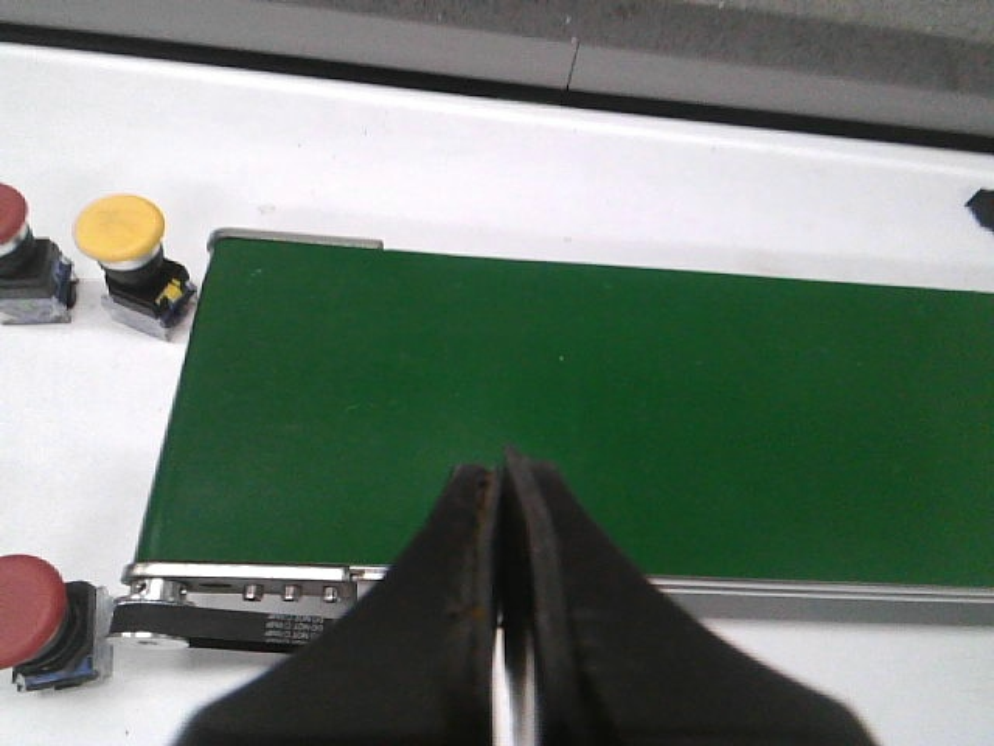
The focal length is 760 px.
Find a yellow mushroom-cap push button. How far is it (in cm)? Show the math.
Location: (118, 229)
Opposite edges: (106, 198), (167, 336)
Size in pixels = √((167 - 106)² + (336 - 198)²) = 151 px
Real size ≈ 7.4 cm
Distance from the camera = focal length · real size / size in pixels = 760 · 7.4 / 151 = 37.2 cm
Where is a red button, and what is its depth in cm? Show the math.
Location: (33, 589)
Opposite edges: (33, 557), (33, 656)
Size in pixels = 656 - 557 = 99 px
Real size ≈ 3.3 cm
Distance from the camera = focal length · real size / size in pixels = 760 · 3.3 / 99 = 25.3 cm
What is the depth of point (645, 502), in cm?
31.2
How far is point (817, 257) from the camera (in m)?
0.478
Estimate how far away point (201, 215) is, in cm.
43.8
